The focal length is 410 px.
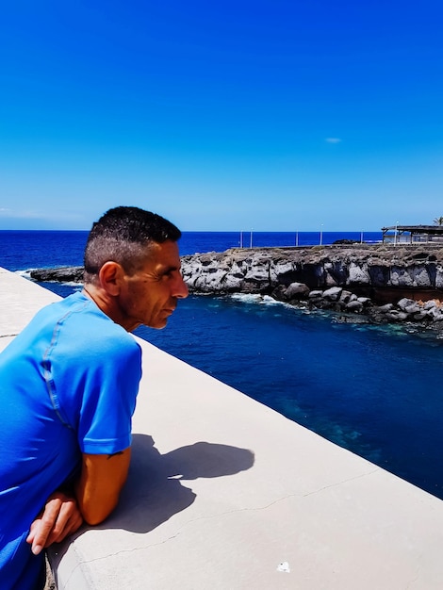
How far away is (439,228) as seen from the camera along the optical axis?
119 feet

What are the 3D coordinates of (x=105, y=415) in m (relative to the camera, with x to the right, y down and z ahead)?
(-0.43, 0.45, 1.52)

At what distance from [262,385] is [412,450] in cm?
628

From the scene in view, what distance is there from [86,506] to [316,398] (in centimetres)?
1457

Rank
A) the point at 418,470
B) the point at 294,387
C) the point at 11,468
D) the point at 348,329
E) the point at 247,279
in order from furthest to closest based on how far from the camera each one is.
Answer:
the point at 247,279 > the point at 348,329 > the point at 294,387 > the point at 418,470 > the point at 11,468

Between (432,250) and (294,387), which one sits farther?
(432,250)

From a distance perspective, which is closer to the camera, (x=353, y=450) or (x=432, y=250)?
(x=353, y=450)

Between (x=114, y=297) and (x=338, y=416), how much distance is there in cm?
1338

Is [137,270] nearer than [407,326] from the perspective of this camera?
Yes

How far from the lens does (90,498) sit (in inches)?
66.2

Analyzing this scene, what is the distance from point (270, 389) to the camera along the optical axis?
1619cm

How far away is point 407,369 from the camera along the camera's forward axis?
61.7ft

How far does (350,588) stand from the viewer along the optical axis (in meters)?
1.50

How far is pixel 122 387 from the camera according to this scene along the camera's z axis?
1.54 m

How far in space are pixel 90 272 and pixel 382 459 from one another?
11578 millimetres

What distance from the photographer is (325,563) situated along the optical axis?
1.62 meters

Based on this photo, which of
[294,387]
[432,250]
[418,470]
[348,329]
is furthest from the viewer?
[432,250]

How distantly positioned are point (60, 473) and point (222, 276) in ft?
123

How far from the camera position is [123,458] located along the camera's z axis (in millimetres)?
1681

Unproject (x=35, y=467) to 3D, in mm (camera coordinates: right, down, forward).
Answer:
(-740, 688, 1617)

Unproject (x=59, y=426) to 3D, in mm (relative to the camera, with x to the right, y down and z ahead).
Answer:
(-643, 523, 1616)

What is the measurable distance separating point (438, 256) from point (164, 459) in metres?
32.0

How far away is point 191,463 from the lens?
228 cm
